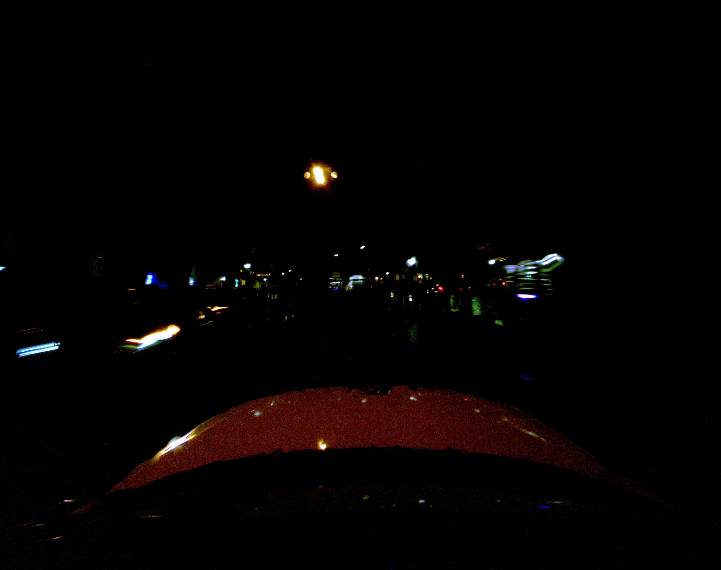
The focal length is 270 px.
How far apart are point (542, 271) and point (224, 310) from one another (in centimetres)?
830

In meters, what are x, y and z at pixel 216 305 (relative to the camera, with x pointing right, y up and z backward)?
(-2.85, -0.42, -5.15)

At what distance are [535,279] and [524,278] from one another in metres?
0.88

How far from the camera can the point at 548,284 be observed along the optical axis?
25.2ft

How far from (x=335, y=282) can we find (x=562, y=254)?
26.7 metres

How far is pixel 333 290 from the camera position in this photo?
105ft

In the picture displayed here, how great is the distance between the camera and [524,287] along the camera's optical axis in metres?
8.79

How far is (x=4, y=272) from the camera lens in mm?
8181

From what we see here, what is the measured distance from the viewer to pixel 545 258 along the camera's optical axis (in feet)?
25.3

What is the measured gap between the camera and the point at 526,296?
8276 mm

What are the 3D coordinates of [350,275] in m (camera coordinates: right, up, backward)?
(-1.96, 1.05, -34.06)

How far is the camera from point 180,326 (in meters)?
4.20

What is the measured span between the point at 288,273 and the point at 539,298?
95.9 ft

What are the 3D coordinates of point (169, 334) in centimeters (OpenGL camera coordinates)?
(-295, -75, -406)

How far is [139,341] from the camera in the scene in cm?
371

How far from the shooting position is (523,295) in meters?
8.38

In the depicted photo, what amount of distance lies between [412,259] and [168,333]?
20.4 meters
